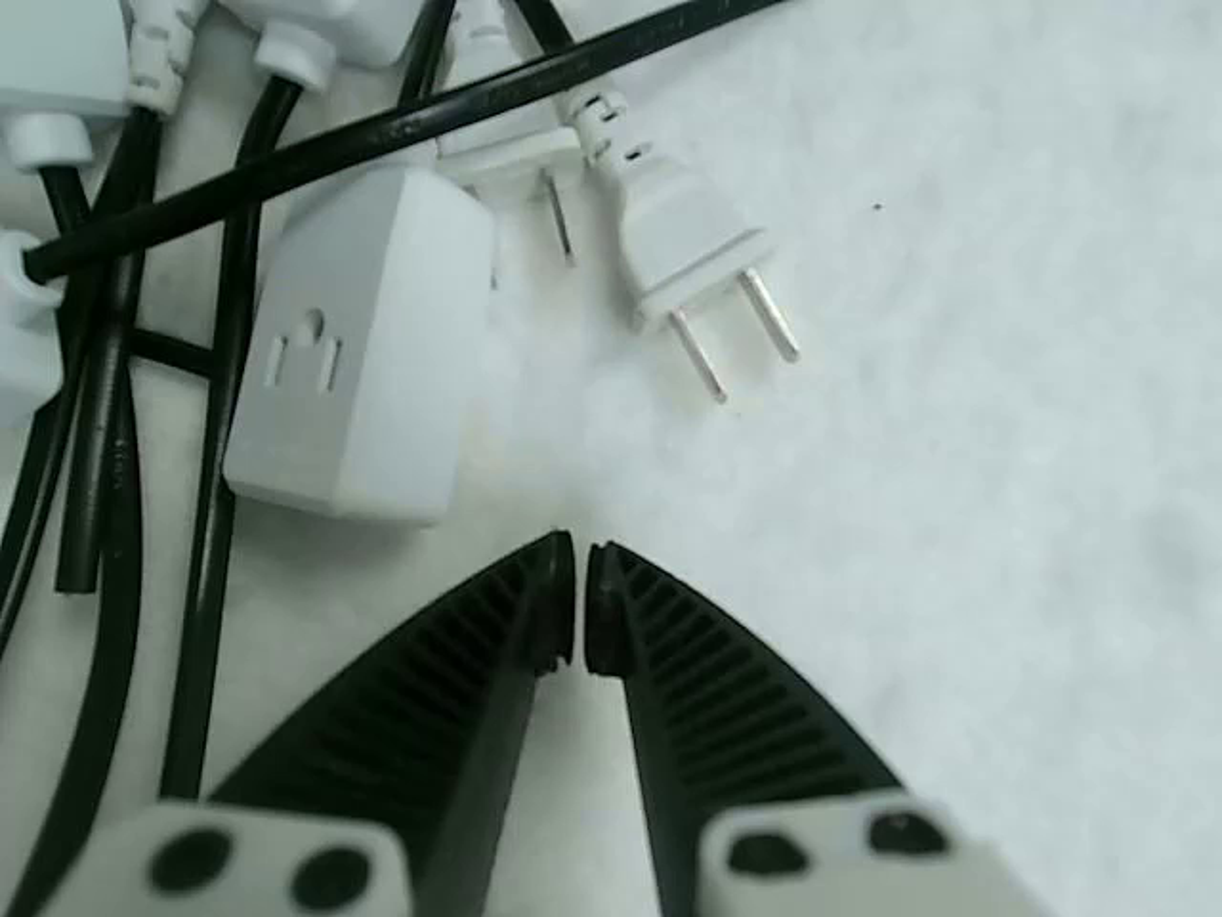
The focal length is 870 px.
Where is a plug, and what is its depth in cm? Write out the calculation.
Location: (358, 386)
Edges: (330, 514), (406, 167)
Apparent span = √((406 − 330)² + (514 − 167)²) = 355 px
True span ≈ 4.7 cm
Depth = focal length × true span / apparent span = 870 × 4.7 / 355 = 11.5 cm
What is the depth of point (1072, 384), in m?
0.13
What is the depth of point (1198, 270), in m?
0.13
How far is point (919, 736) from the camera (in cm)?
12.9
